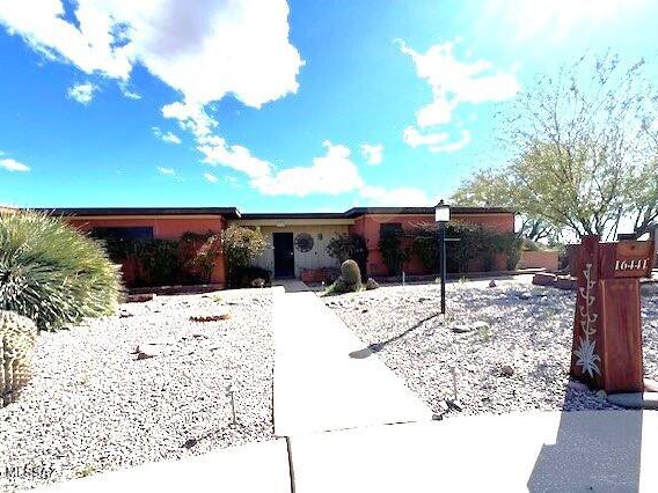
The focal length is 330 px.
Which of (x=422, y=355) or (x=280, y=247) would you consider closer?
(x=422, y=355)

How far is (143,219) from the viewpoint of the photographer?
1179 centimetres

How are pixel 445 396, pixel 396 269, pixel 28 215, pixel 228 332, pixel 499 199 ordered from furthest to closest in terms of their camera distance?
pixel 396 269
pixel 499 199
pixel 28 215
pixel 228 332
pixel 445 396

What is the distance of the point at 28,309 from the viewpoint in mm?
5563

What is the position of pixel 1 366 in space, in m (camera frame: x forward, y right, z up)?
(3.13, -3.08, -1.13)

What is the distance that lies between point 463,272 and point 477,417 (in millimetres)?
11582

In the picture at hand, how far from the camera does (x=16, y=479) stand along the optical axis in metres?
2.17

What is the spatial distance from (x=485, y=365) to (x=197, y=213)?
10.6 m

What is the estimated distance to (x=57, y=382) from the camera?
3626 millimetres

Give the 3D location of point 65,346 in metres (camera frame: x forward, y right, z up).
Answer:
(4.80, -3.80, -1.44)

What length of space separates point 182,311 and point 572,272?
7416 mm

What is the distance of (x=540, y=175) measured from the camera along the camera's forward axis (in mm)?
9068

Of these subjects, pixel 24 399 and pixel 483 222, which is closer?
pixel 24 399

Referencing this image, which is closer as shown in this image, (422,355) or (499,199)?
(422,355)

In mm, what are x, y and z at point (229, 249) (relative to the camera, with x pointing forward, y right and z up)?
(11871, -3536, -106)

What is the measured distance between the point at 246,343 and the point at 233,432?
8.04ft

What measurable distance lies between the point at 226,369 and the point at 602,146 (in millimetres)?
10155

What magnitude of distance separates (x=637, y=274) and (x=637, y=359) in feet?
2.56

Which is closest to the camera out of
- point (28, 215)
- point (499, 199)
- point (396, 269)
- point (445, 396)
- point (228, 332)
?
point (445, 396)

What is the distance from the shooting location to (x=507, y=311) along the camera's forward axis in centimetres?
645

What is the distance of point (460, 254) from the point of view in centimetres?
1324

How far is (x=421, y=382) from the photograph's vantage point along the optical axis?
11.4ft

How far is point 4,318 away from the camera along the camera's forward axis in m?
3.42
